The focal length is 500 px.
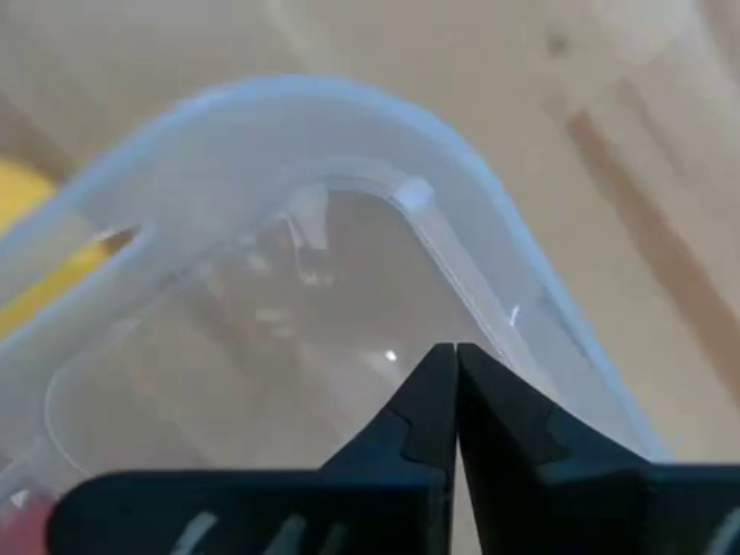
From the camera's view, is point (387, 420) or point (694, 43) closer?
point (387, 420)

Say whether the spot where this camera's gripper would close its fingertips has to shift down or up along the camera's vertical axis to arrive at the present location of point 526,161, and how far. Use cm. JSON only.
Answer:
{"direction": "up", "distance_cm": 4.9}

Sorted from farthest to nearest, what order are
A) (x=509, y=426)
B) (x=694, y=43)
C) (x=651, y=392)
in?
(x=651, y=392), (x=694, y=43), (x=509, y=426)

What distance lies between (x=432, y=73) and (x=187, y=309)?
0.296ft

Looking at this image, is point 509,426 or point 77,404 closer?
point 509,426

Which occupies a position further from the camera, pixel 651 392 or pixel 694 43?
pixel 651 392

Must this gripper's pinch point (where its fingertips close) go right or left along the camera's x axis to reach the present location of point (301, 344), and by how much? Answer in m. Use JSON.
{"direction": "left", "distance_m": 0.039}

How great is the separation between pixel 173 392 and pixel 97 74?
0.278 ft

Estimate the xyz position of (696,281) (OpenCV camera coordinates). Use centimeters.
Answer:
(9.5, 0.1, 13.8)

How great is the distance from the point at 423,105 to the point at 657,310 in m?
0.090

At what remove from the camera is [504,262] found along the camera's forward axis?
0.137 m

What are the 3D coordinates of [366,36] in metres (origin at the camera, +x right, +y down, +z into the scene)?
(-0.001, -0.059, 0.123)

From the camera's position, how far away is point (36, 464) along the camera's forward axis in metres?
0.153

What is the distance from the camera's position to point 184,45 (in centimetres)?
12.3

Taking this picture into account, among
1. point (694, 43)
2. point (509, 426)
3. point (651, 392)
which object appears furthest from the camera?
point (651, 392)

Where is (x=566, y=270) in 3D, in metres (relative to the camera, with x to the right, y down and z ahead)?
(0.056, -0.002, 0.138)

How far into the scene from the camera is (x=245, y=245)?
13.6 centimetres

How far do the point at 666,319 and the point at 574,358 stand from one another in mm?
30

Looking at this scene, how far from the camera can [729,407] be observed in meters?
0.149

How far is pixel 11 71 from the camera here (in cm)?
12.5

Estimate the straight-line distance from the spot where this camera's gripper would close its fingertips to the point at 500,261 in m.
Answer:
0.041

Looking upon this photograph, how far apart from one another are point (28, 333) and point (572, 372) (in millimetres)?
150

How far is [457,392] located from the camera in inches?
3.22

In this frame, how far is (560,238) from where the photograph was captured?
0.443 ft

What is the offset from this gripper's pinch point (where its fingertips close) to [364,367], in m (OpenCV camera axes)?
(-0.021, 0.007, 0.038)

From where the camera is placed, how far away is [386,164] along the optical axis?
0.130 metres

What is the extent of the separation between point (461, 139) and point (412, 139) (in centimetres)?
1.3
